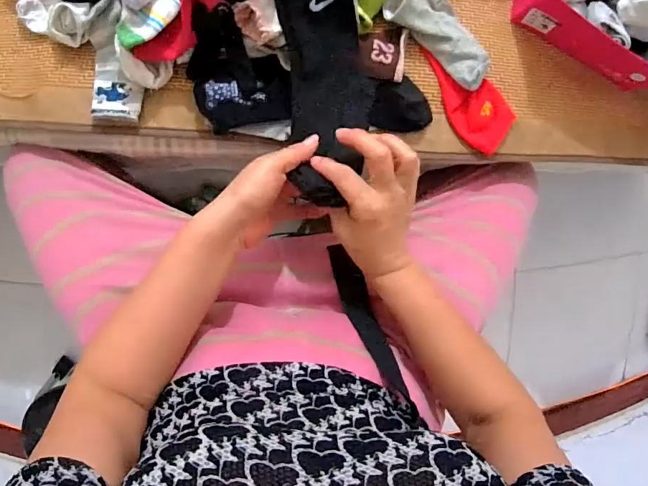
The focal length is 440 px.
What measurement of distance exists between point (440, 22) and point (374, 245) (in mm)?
288

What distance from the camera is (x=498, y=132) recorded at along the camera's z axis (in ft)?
1.677

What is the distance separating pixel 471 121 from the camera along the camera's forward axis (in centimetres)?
50.5

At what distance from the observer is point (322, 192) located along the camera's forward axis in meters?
0.396

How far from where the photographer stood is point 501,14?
51.7cm

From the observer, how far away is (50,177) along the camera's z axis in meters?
0.464

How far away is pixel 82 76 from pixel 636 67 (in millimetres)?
753

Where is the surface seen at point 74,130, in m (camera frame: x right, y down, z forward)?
(-0.313, -0.133, 0.479)

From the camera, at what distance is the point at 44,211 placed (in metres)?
0.471

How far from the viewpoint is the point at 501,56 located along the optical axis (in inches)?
20.42

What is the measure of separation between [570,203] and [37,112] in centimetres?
111.6

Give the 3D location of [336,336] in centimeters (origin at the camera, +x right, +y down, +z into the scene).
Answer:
(1.3, 8.7, 40.8)

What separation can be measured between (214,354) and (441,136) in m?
0.359

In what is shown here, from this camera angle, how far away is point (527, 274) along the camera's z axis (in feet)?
3.396

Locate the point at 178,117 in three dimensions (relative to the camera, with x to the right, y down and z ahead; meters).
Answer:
(-0.167, -0.142, 0.472)

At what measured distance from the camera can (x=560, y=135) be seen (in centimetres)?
52.9

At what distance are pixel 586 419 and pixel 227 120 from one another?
56.31 inches
